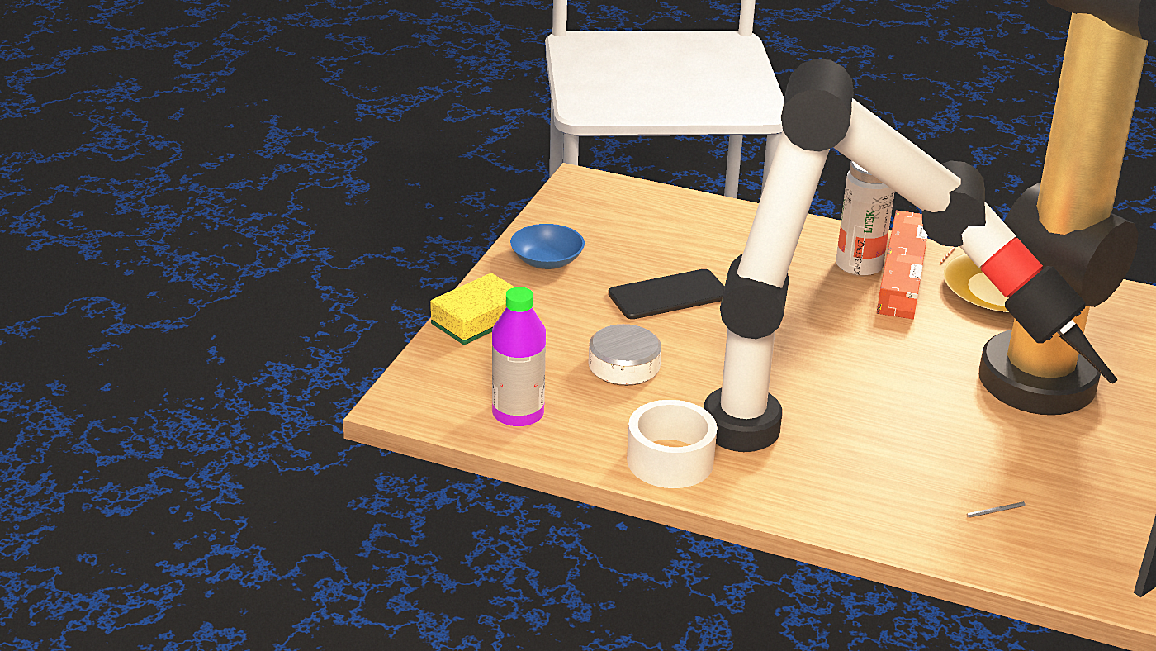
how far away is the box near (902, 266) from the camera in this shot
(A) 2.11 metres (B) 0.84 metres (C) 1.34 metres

(A)

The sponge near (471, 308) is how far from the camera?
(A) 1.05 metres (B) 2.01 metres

(B)

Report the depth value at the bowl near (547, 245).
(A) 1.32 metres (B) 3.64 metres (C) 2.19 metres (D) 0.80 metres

(C)

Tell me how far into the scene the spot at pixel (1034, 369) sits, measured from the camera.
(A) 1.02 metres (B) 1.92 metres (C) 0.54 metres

(B)

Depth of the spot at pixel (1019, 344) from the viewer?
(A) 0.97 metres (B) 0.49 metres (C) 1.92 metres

(C)

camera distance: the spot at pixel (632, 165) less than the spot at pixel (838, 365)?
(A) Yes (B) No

(B)

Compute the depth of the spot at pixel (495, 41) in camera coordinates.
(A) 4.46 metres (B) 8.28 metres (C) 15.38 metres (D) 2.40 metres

(A)

